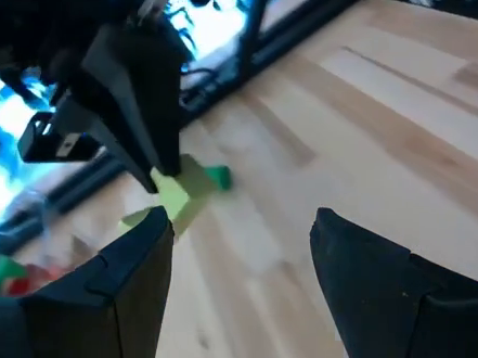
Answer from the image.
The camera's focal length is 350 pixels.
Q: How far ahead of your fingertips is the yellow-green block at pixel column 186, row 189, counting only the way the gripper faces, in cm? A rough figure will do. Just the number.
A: 7
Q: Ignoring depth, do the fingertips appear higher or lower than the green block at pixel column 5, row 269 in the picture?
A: higher
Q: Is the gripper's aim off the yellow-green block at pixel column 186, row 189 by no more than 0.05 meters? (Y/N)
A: Y
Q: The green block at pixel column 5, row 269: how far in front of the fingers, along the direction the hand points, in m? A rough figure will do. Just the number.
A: 0.23
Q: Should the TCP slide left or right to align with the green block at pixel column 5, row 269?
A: left
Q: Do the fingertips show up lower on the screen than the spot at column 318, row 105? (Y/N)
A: Y
